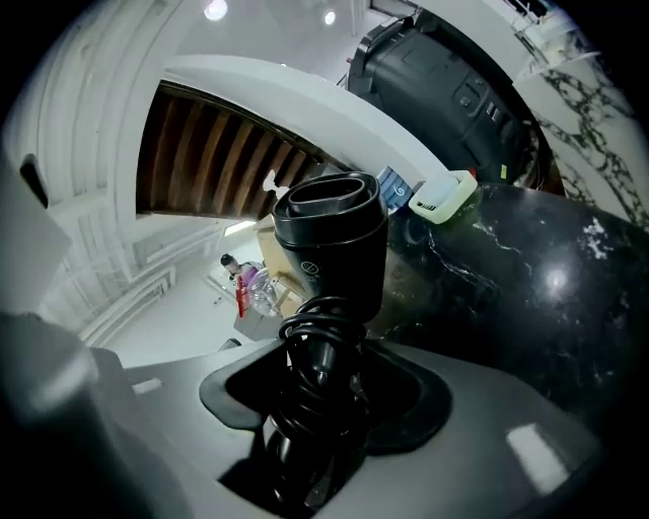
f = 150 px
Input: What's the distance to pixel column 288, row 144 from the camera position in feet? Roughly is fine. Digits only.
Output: 5
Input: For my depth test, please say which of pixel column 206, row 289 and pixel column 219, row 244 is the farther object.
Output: pixel column 219, row 244
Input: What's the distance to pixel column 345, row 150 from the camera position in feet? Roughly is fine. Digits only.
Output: 4
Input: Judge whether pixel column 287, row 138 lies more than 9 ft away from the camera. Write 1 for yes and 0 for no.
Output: 0
